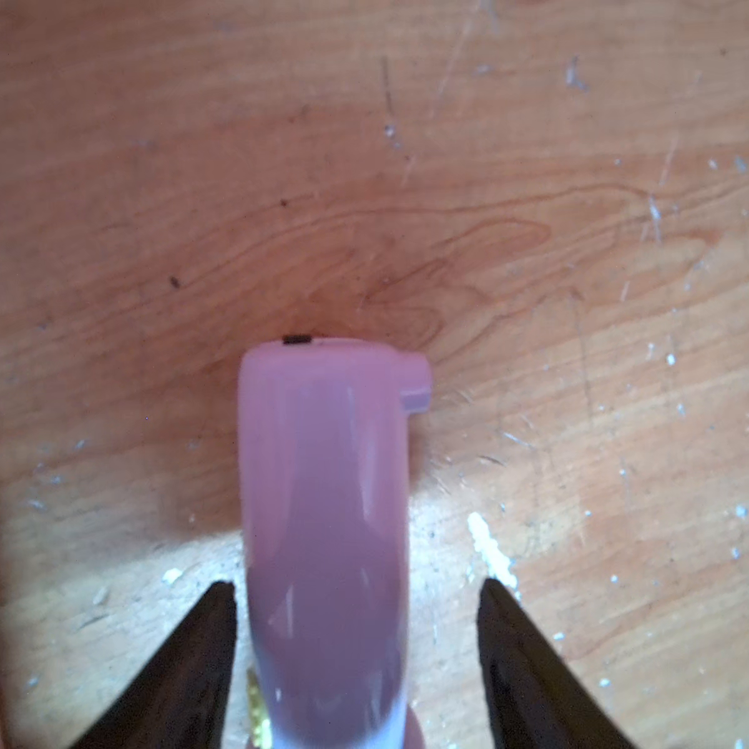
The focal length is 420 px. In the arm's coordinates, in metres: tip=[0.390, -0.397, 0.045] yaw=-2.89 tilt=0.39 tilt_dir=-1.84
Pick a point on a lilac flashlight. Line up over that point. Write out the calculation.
Lilac flashlight: pixel (324, 494)
Where the gripper would land: (353, 599)
Gap right in the picture ~ -0.008 m
Gap up in the picture ~ 0.028 m
Picture right, in the arm's axes = (cos(yaw), sin(yaw)) = (cos(-2.89), sin(-2.89)) = (-0.969, -0.249)
Picture up, in the arm's axes = (-sin(yaw), cos(yaw)) = (0.249, -0.969)
Move = gap right * picture right + gap up * picture up = -0.008 * (-0.969, -0.249) + 0.028 * (0.249, -0.969) = (0.015, -0.025) m
New position = tip + move = (0.390, -0.397) + (0.015, -0.025) = (0.405, -0.422) m
Distance to move = sqrt(0.015**2 + (-0.025)**2) = 0.029 m
Lined up already (within 0.02 m)? 0.029 >= 0.02, so no
